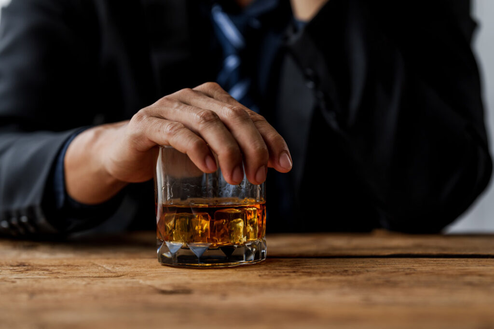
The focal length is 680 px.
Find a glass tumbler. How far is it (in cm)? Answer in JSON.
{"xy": [206, 215], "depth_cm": 49.5}
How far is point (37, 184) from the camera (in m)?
0.667
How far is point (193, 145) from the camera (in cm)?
47.6
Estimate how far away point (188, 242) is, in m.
0.503
